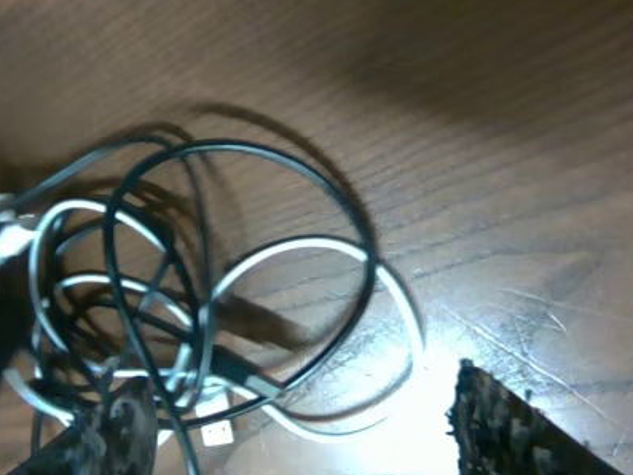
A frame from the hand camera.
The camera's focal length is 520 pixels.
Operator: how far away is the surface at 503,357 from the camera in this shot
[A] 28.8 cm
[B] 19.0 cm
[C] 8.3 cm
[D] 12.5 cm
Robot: B
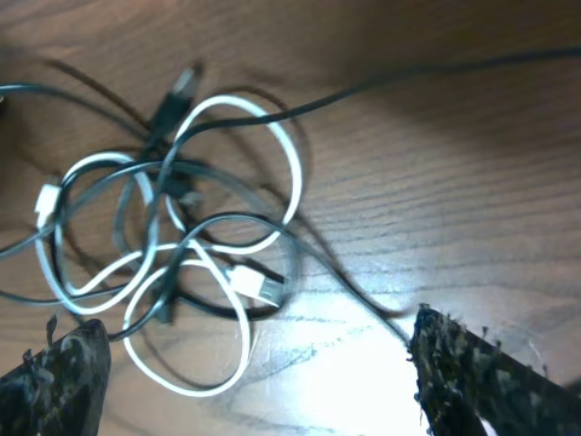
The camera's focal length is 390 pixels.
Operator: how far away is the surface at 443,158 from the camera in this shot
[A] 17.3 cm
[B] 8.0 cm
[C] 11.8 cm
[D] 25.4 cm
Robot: A
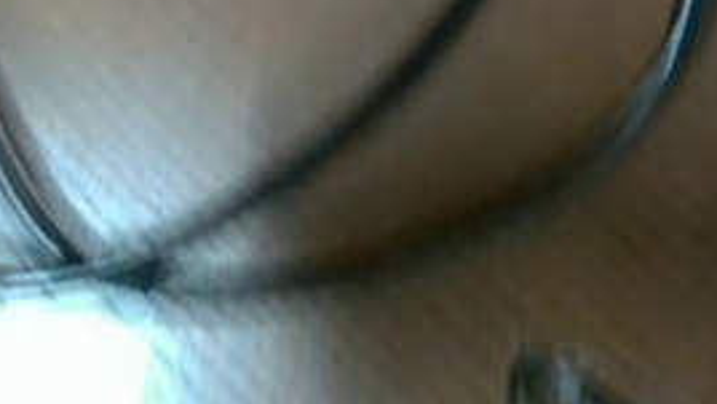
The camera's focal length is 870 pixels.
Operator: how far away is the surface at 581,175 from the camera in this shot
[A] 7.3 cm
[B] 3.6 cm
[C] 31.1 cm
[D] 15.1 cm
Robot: D
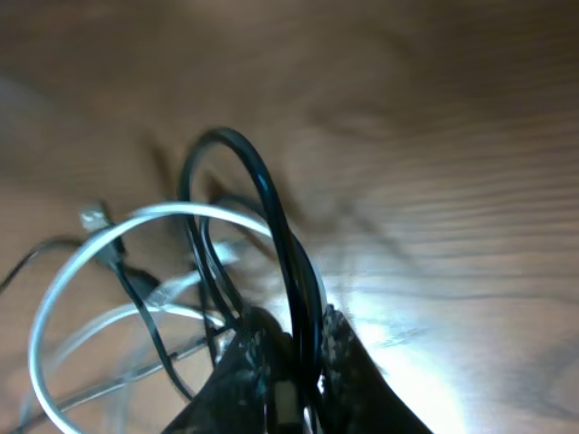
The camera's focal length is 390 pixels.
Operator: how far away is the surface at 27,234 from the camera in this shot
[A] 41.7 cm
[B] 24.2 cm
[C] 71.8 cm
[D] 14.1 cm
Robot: B
